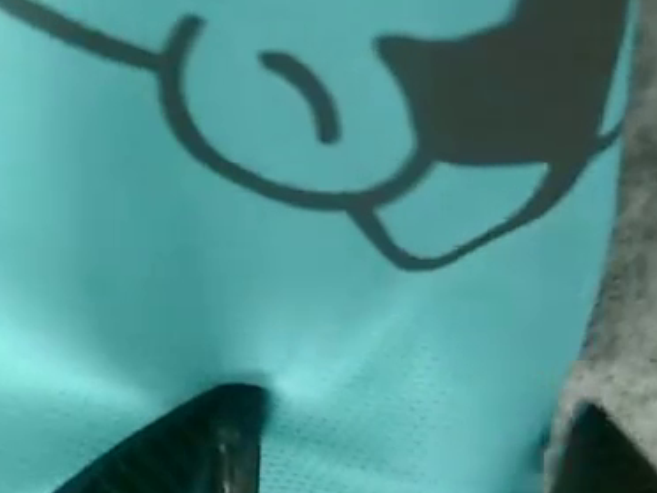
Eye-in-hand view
Measure the straight-line distance from the point at <615, 283> to the point at <444, 294>. I need it in mm. Roughly is fine.

27 mm.

how far away is the point at <339, 412> from the camera in this shot
I need it in mm. Roughly is fine.

119 mm.

What distance separates the point at <69, 409> from the camera in mm? Roughly is fine.

118 mm.

What is the distance between the camera and the point at <652, 262> in mm? Roughly is fine.

114 mm.

quick q: the point at <445, 447> under 200 mm from the cam? Return a boolean.

True

